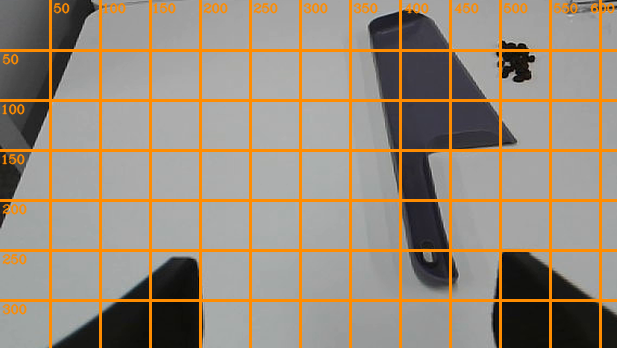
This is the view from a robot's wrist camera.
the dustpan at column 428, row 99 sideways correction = 88 mm to the right
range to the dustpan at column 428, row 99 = 523 mm
